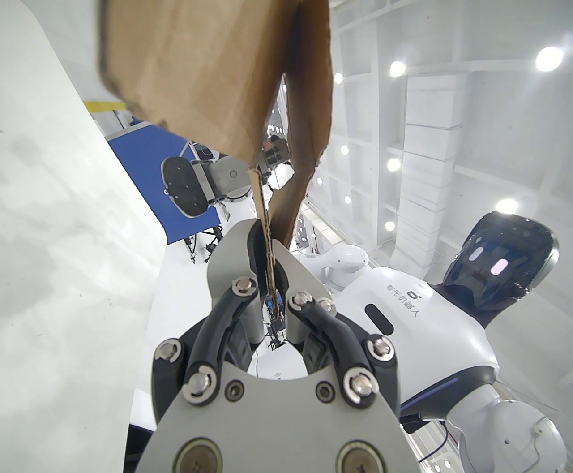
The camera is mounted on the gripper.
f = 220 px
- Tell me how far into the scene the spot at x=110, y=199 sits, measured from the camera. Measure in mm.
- 443 mm.
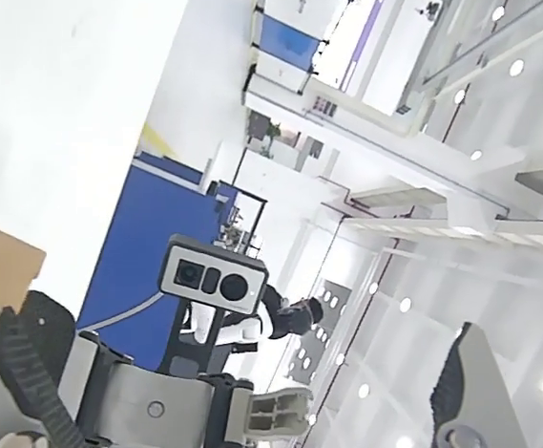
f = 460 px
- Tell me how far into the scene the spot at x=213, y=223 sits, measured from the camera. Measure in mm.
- 1265 mm.
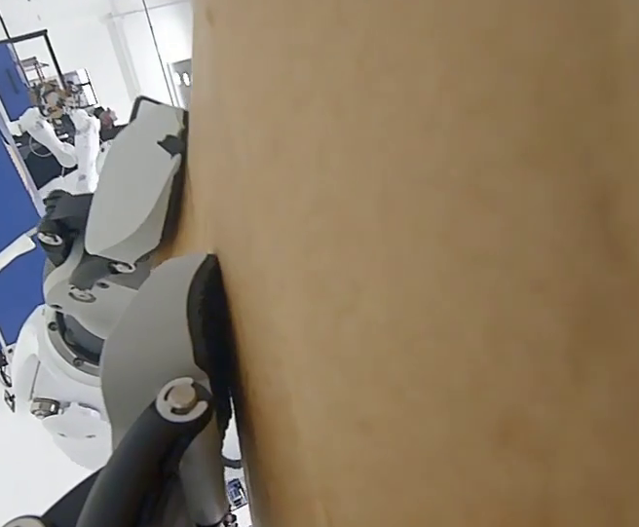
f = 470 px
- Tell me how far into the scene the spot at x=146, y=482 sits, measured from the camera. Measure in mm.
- 69 mm.
